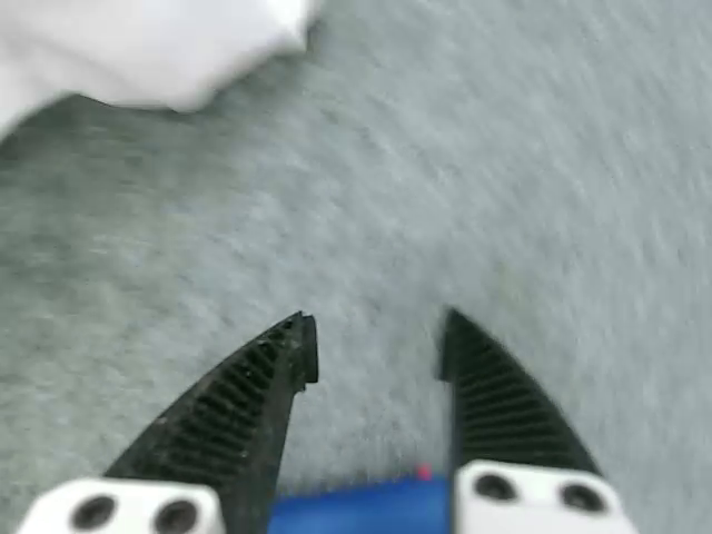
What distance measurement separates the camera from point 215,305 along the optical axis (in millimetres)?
230

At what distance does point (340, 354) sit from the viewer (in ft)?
0.826

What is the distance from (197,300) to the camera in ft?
0.744

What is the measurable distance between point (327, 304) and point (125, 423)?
0.337ft

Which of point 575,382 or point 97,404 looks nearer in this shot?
point 97,404

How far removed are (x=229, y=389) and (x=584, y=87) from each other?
0.951 feet

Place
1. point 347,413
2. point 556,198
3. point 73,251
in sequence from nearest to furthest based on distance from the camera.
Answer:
point 73,251 < point 347,413 < point 556,198

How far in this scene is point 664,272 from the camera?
0.336 meters

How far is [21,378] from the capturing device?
0.203m

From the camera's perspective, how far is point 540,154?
0.291 meters

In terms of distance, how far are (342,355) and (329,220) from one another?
0.221 feet

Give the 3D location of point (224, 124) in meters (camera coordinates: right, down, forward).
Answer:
(-0.056, -0.062, 0.229)

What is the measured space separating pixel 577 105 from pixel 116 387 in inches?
11.38

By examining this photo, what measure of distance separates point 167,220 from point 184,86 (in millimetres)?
60

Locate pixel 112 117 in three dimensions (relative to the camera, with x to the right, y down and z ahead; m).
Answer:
(-0.099, -0.060, 0.214)

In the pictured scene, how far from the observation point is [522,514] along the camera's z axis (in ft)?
0.234

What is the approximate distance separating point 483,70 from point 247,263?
16.3cm

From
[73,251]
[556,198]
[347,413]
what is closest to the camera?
[73,251]

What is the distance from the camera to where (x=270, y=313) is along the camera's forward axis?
0.783 feet

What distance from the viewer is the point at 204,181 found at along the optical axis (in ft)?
0.745

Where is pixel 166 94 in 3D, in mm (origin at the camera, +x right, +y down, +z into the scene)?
(-79, -72, 220)

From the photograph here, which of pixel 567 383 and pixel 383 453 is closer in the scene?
pixel 383 453

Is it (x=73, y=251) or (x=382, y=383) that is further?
(x=382, y=383)
